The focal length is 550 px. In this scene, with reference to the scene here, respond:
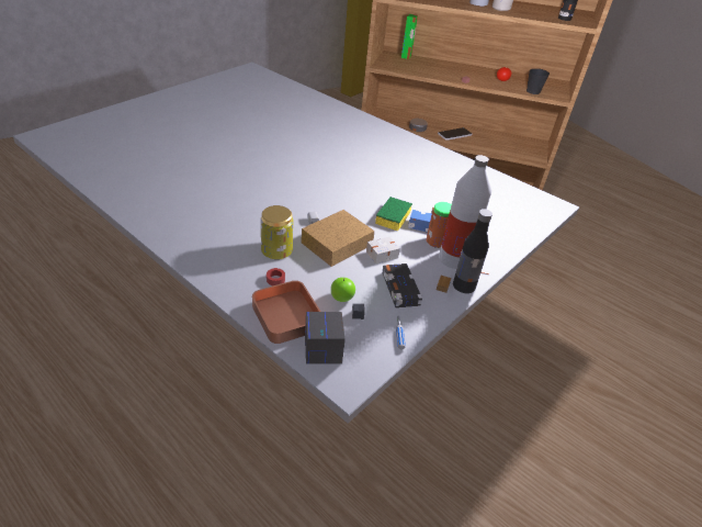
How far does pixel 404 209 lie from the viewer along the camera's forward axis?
162.7cm

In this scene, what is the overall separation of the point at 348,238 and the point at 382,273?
0.131 metres

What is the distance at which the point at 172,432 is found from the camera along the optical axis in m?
1.983

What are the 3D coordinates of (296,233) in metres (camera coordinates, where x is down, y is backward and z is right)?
(-0.086, -1.552, -0.155)

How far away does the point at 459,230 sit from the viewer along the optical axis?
141.3cm

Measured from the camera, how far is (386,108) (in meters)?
2.809

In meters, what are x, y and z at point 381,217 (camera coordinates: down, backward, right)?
(-0.132, -1.595, 0.087)

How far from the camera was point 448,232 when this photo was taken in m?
1.445

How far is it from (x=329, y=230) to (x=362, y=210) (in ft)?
0.687

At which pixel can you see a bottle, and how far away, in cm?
[465,211], 137.4 cm

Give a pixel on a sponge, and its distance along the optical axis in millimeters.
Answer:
(393, 213), 1605 millimeters

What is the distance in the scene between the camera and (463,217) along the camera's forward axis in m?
1.387

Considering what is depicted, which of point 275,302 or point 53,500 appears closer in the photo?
point 275,302

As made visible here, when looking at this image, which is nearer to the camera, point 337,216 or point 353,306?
point 353,306

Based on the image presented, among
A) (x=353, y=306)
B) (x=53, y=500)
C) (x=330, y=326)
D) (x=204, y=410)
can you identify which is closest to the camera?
(x=330, y=326)

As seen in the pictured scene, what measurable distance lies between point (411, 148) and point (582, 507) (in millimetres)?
1374

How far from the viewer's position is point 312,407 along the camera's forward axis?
2.122 meters

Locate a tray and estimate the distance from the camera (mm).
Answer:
[283,310], 1313 mm

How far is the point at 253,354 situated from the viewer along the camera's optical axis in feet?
7.534

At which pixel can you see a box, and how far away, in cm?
[324,337], 115.3 cm

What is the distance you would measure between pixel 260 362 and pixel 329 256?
0.987 metres
